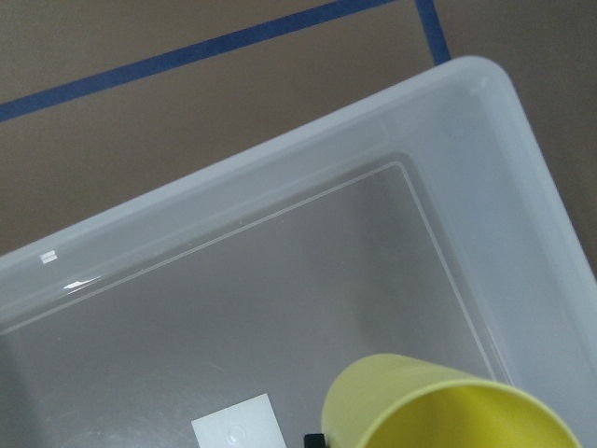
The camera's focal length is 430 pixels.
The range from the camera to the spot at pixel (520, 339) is 0.235 meters.
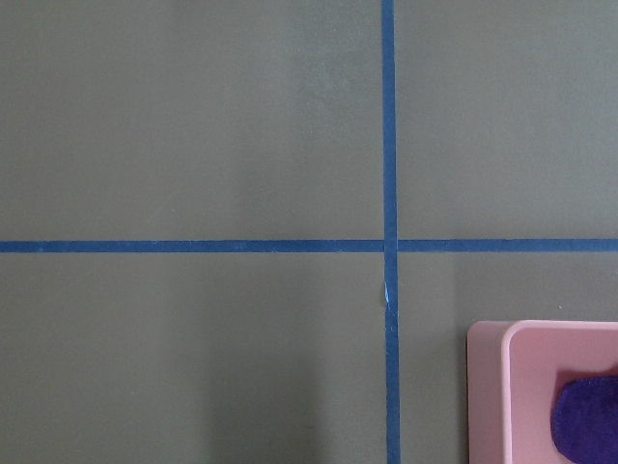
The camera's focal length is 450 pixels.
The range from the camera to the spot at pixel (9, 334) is 0.367 meters.
